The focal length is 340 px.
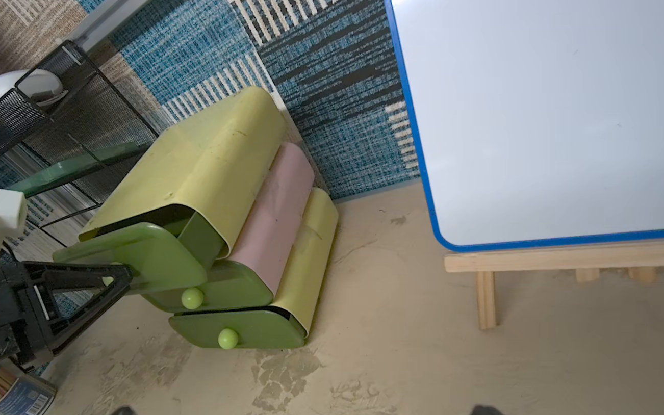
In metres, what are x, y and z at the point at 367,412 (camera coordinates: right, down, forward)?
(0.034, 0.185, 0.324)

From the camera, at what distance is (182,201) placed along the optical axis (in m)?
0.303

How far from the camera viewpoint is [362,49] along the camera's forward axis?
48.0 centimetres

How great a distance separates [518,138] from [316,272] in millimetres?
277

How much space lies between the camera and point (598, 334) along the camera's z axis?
294mm

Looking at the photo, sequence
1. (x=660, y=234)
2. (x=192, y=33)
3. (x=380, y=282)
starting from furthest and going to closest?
(x=192, y=33) → (x=380, y=282) → (x=660, y=234)

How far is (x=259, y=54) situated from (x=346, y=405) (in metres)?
0.446

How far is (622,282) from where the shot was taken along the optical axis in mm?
315

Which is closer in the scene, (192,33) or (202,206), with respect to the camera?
(202,206)

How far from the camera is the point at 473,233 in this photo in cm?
29.6

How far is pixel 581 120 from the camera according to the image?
24.2 centimetres

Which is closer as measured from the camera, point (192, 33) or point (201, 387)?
point (201, 387)

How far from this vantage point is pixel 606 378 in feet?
0.888

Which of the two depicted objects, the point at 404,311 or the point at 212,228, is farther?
the point at 404,311

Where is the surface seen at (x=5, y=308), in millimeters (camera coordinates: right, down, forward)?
(-240, 69, 229)

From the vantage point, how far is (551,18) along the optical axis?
232mm

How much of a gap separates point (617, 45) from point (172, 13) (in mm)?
509

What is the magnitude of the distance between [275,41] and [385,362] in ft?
1.366

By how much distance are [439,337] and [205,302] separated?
0.888 feet

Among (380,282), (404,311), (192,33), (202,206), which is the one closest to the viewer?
(202,206)

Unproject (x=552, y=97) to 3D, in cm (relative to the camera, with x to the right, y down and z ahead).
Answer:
(14.4, -6.7, 24.5)

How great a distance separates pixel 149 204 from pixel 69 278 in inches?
3.49

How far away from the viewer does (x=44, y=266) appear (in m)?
0.258
